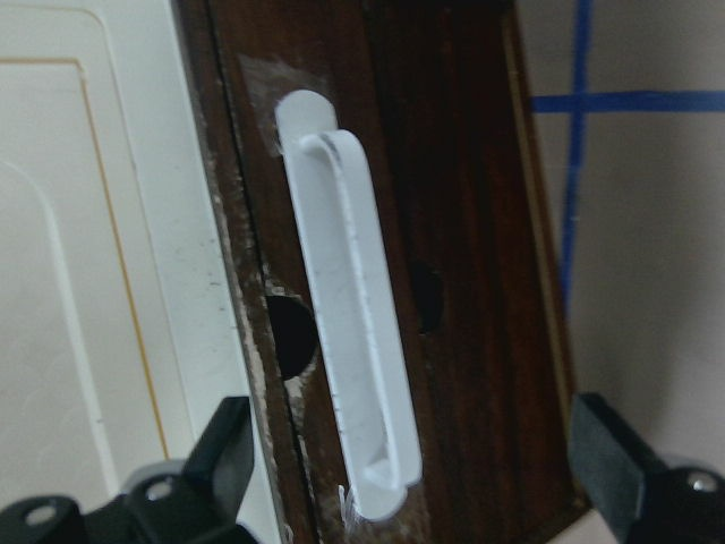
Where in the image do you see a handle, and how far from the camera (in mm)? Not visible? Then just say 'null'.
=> (352, 353), 251 mm
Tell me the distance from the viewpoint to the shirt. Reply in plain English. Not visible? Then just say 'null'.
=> null
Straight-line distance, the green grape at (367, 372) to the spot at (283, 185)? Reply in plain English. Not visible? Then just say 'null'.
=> null
